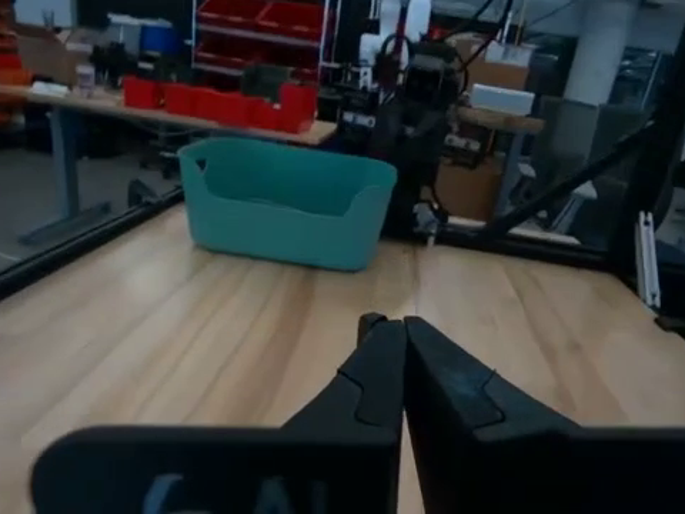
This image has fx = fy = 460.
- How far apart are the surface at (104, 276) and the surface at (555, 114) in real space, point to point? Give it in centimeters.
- Around 269.6 centimeters, point to point.
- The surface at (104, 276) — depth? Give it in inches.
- The depth is 19.9 inches.
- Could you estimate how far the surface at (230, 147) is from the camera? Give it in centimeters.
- It's roughly 68.8 centimeters from the lens.
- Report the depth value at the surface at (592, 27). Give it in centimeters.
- 432.8 centimeters or so.
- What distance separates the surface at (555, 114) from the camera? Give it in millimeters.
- That's 2595 millimeters.
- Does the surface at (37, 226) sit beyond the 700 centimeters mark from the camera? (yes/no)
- No.
